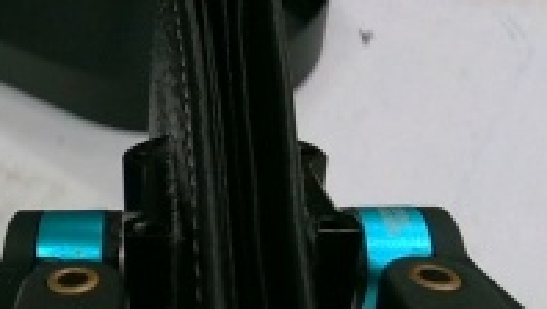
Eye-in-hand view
Of pixel (515, 15) and the black wallet located at (227, 139), the one with the larger depth is pixel (515, 15).
Between pixel (192, 4) and pixel (462, 45), the more distant from the lens is pixel (462, 45).
From the viewpoint of this photo, pixel (476, 230) is 0.234 m away.
Between pixel (48, 73) and pixel (6, 20), the lens is nearest to pixel (48, 73).
